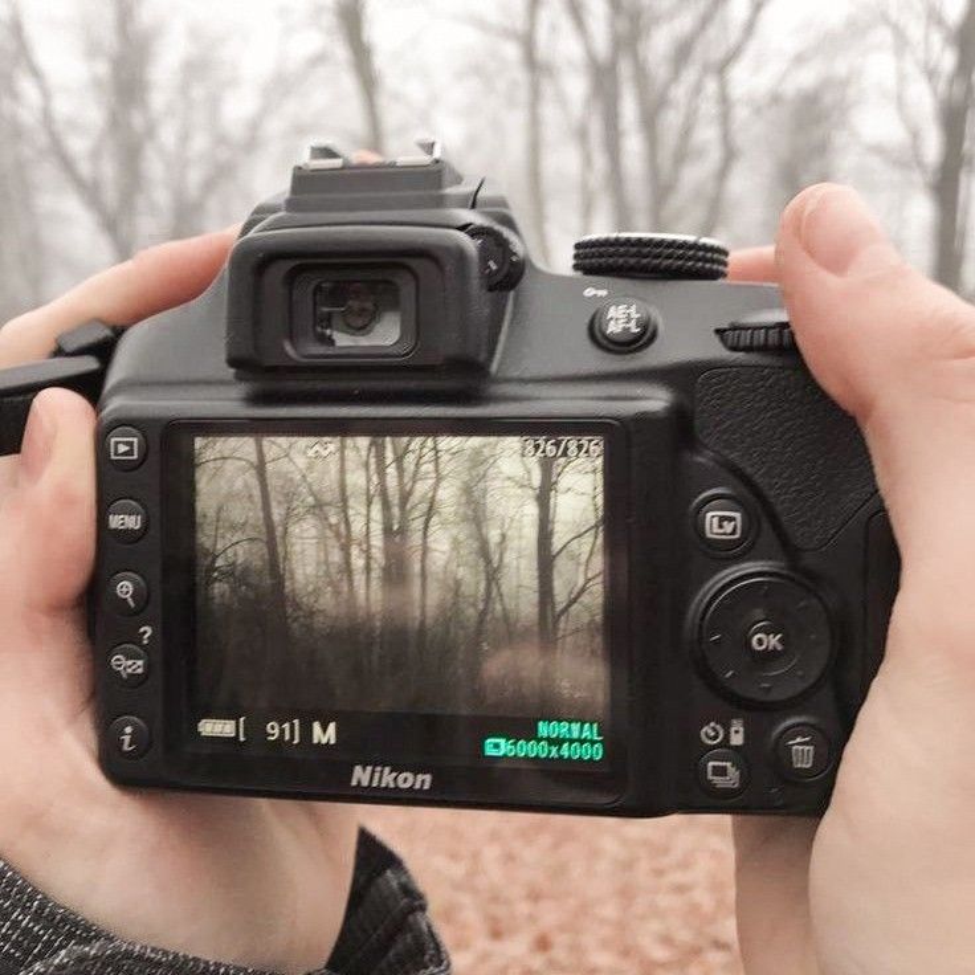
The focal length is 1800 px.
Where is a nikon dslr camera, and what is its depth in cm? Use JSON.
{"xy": [480, 522], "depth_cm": 27.0}
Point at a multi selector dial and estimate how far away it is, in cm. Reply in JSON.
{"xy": [765, 637], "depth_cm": 26.4}
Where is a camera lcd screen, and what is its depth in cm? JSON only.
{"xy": [403, 595], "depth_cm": 27.2}
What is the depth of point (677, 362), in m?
0.267
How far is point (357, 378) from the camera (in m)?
0.274
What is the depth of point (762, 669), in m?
0.265
